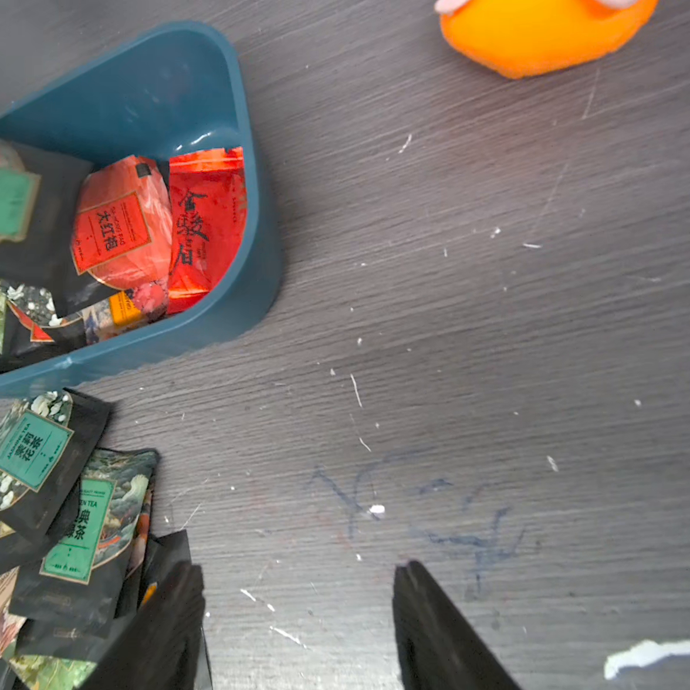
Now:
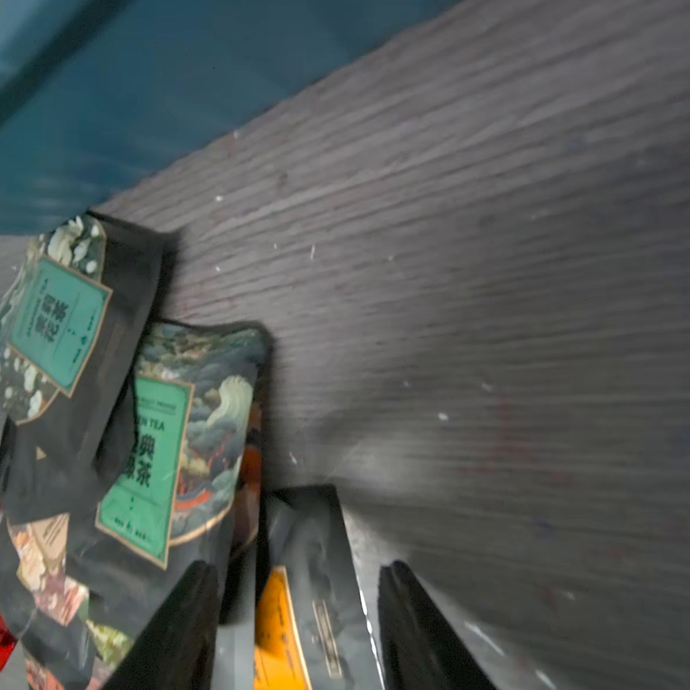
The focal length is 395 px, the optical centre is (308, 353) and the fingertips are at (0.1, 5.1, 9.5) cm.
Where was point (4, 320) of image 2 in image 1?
out of view
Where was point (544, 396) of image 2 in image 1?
[266, 475]
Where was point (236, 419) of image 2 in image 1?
[137, 497]
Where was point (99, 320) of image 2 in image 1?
[63, 447]
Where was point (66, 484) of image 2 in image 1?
[23, 547]
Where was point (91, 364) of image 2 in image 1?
[54, 472]
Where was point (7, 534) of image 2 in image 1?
out of view
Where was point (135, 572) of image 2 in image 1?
[66, 593]
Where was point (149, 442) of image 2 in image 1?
[86, 514]
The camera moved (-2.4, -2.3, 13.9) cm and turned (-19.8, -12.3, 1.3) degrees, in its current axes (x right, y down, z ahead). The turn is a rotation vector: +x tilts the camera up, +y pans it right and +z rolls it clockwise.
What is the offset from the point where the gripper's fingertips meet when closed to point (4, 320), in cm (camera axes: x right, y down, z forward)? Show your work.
In image 1: out of view, so can't triangulate
Depth ≈ 16.3 cm
Right of the camera = (x − centre x) × depth / focal length = (4 − 308) × 16.3 / 395 = -12.5 cm
Down from the camera = (y − centre y) × depth / focal length = (320 − 353) × 16.3 / 395 = -1.4 cm
Offset = (right, down, depth) − fingertips = (-12.5, -1.4, 16.3) − (0.1, 5.1, 9.5) = (-12.6, -6.5, 6.8) cm
Would the fingertips close on that exact spot? no
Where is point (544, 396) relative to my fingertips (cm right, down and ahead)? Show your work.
In image 1: (266, 475)
Lens distortion: small
Without the rotation = (266, 475) rotated by (19.8, 12.3, -1.3) degrees = (353, 334)
Disparity in x = 353 − 544 = -191 px
Pixels from centre = 353 − 308 = 45 px
Depth = (focal length × move right − pixels from centre × move ahead) / disparity = (395 × (-2.4) − 45 × 13.9) / (-191) = (-948 − 625.5) / (-191) = -1573.5 / (-191) = 8.2 cm
Right of the camera = (x − centre x) × depth / focal length = (544 − 308) × 8.2 / 395 = 4.9 cm
Down from the camera = (y − centre y) × depth / focal length = (396 − 353) × 8.2 / 395 = 0.9 cm
Offset = (right, down, depth) − fingertips = (4.9, 0.9, 8.2) − (0.1, 5.1, 9.5) = (4.8, -4.2, -1.3) cm
Would the fingertips close on that exact spot? no
